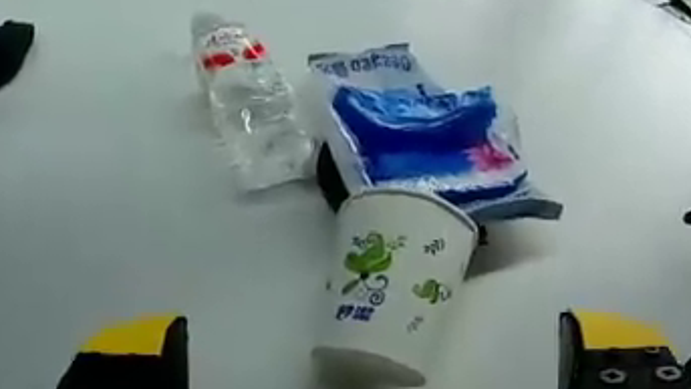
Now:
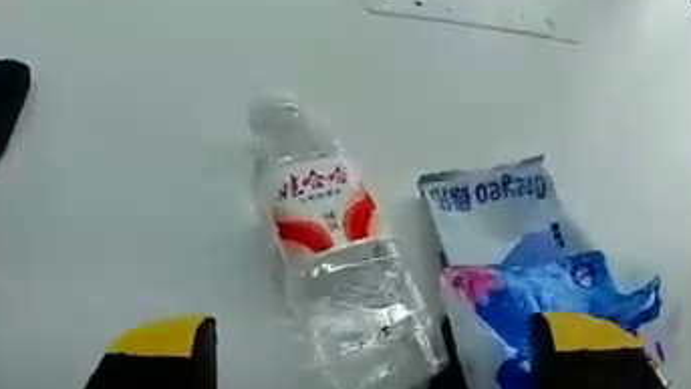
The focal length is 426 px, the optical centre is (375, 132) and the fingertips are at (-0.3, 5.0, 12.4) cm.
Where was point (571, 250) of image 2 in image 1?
[428, 94]
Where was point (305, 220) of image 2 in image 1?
[219, 53]
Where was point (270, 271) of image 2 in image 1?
[206, 118]
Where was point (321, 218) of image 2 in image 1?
[229, 51]
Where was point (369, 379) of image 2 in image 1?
[270, 160]
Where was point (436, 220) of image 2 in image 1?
[322, 83]
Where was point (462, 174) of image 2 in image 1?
[340, 55]
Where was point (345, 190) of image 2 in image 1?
[246, 40]
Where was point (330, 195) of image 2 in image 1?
[236, 42]
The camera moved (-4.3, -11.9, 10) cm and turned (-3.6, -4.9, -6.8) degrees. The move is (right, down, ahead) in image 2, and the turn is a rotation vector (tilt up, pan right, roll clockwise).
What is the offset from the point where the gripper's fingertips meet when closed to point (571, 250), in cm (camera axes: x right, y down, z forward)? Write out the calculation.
In image 1: (428, 94)
Lens distortion: too large to triangulate
Depth by eye: about 25.3 cm
Right of the camera: about 12.9 cm
Down from the camera: about 7.8 cm
From the fingertips = (right, down, depth) - fingertips = (12.9, 7.8, 25.3) - (-0.3, 5.0, 12.4) = (13.2, 2.8, 12.9) cm
Would the fingertips close on that exact spot? no
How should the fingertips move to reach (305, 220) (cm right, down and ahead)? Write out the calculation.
In image 1: (219, 53)
Lens distortion: small
Corrected for the turn = (219, 53) rotated by (3.6, 4.9, 6.8) degrees = (269, 12)
Disparity in y = 12 - 220 = -208 px
Pixels from centre = 12 - 132 = -120 px
Depth = (focal length * move down - pixels from centre * move ahead) / disparity = (426 * (-11.9) - (-120) * 10) / (-208) = (-5069.4 - (-1200)) / (-208) = -3869.4 / (-208) = 18.6 cm
Right of the camera = (x - centre x) * depth / focal length = (305 - 375) * 18.6 / 426 = -3.1 cm
Down from the camera = (y - centre y) * depth / focal length = (220 - 132) * 18.6 / 426 = 3.8 cm
From the fingertips = (right, down, depth) - fingertips = (-3.1, 3.8, 18.6) - (-0.3, 5.0, 12.4) = (-2.8, -1.2, 6.2) cm
Would the fingertips close on that exact spot? no
